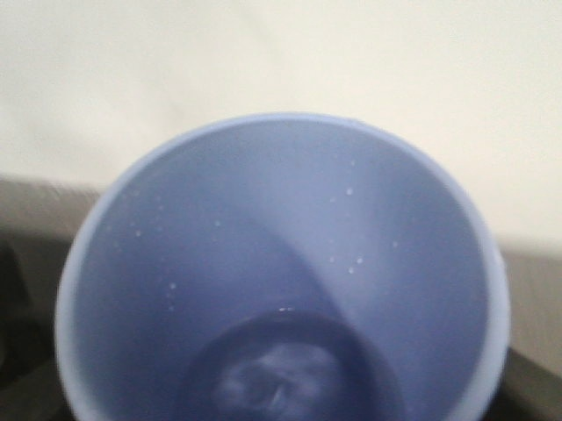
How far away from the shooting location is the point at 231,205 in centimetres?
11.8

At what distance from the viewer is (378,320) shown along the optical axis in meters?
0.121

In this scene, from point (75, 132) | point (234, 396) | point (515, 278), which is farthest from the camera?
point (75, 132)

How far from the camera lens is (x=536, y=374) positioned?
0.227ft

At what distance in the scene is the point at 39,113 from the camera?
47.2 cm

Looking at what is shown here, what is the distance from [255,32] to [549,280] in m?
0.345

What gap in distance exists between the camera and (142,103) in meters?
0.440

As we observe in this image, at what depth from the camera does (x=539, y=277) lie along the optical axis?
39.3 centimetres

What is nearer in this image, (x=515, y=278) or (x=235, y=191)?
(x=235, y=191)

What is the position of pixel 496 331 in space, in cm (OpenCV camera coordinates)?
(4.4, 2.7, 9.1)

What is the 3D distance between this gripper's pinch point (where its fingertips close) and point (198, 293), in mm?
26

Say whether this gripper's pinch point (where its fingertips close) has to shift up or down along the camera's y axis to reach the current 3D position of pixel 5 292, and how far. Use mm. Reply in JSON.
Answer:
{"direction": "down", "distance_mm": 32}

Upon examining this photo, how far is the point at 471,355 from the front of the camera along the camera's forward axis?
76mm

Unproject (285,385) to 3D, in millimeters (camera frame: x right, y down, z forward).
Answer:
(0, 64, 149)

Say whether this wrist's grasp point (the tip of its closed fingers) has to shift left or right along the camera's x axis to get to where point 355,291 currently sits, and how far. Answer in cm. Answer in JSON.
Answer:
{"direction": "right", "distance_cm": 2.1}

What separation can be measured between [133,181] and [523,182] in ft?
1.300

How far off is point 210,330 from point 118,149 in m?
0.426

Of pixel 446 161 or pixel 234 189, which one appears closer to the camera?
pixel 234 189

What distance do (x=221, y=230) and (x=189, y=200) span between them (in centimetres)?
1.5

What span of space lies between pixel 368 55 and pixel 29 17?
328mm

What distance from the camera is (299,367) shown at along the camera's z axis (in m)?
0.157

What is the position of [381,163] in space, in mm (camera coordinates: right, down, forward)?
(25, -10, 113)

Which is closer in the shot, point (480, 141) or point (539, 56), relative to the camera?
point (539, 56)

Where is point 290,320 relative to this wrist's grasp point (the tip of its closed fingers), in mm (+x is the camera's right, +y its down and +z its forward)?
(1, 10, 32)

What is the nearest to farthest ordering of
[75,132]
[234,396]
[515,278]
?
1. [234,396]
2. [515,278]
3. [75,132]

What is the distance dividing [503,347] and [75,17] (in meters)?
0.458

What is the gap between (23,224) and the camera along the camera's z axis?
0.439 meters
